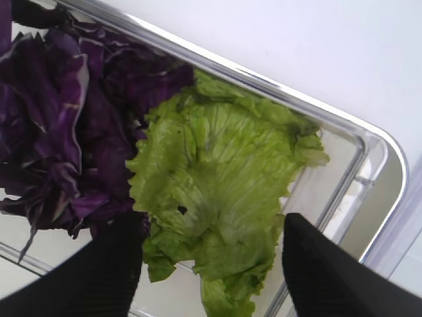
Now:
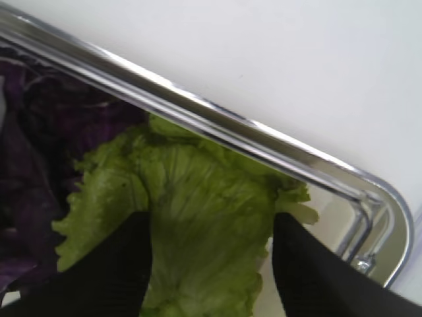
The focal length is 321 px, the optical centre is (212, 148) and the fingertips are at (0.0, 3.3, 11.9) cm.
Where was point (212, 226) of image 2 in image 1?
[245, 166]
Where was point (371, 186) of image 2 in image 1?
[370, 130]
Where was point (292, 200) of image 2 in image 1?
[308, 146]
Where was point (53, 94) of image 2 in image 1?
[125, 65]
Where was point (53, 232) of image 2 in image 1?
[126, 169]
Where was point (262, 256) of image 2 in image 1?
[285, 196]
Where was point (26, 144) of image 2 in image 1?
[106, 103]
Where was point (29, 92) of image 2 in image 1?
[109, 63]
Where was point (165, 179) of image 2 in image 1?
[209, 130]
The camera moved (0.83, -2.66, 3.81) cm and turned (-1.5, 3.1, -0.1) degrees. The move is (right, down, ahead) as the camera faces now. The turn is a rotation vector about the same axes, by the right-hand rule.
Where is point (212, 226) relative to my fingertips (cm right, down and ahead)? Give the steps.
Same point in image 1: (245, 166)
Lens distortion: small
Corrected for the turn = (245, 166) rotated by (1.5, -3.1, 0.1) degrees = (227, 158)
Shift in y = 158 - 226 = -68 px
Pixels from centre = 158 - 148 = 10 px
Depth = (focal length · move down - pixels from centre · move ahead) / shift = (321 · (-2.66) - 10 · 3.81) / (-68) = (-853.86 - 38.1) / (-68) = -891.96 / (-68) = 13.1 cm
Right of the camera = (x - centre x) · depth / focal length = (212 - 212) · 13.1 / 321 = 0.0 cm
Down from the camera = (y - centre y) · depth / focal length = (226 - 148) · 13.1 / 321 = 3.2 cm
Offset = (right, down, depth) - fingertips = (0.0, 3.2, 13.1) - (0.0, 3.3, 11.9) = (0.0, -0.1, 1.2) cm
Would closing now pinch that exact spot? maybe
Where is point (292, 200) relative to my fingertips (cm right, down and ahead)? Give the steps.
Same point in image 1: (308, 146)
Lens distortion: small
Corrected for the turn = (308, 146) rotated by (1.5, -3.1, 0.1) degrees = (289, 138)
Shift in y = 138 - 200 = -62 px
Pixels from centre = 138 - 148 = -10 px
Depth = (focal length · move down - pixels from centre · move ahead) / shift = (321 · (-2.66) - (-10) · 3.81) / (-62) = (-853.86 - (-38.1)) / (-62) = -815.76 / (-62) = 13.2 cm
Right of the camera = (x - centre x) · depth / focal length = (292 - 212) · 13.2 / 321 = 3.3 cm
Down from the camera = (y - centre y) · depth / focal length = (200 - 148) · 13.2 / 321 = 2.1 cm
Offset = (right, down, depth) - fingertips = (3.3, 2.1, 13.2) - (0.0, 3.3, 11.9) = (3.3, -1.2, 1.3) cm
Would closing now pinch that exact spot? no
